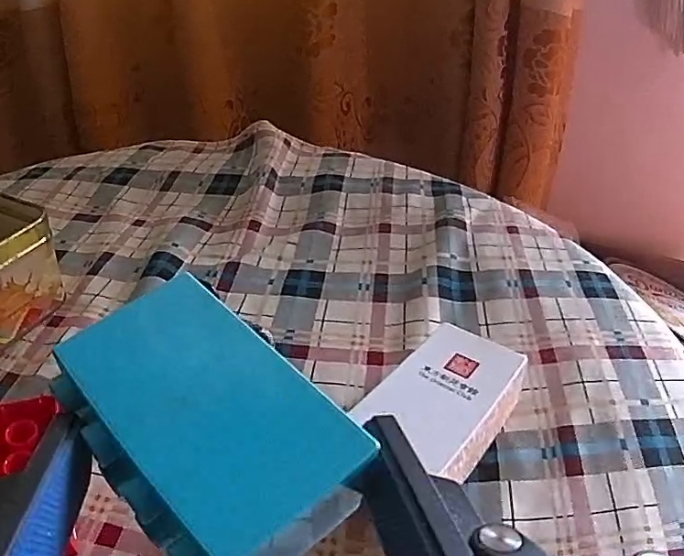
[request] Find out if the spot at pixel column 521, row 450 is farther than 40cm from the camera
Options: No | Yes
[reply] No
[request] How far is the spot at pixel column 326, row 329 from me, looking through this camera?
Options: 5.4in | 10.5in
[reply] 10.5in
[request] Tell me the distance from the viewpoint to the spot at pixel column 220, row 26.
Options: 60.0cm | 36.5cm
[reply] 60.0cm
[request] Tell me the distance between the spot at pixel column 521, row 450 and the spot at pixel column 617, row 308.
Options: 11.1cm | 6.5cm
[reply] 11.1cm
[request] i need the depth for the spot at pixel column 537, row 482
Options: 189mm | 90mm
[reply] 189mm
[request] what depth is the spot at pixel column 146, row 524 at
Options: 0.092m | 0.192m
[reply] 0.092m
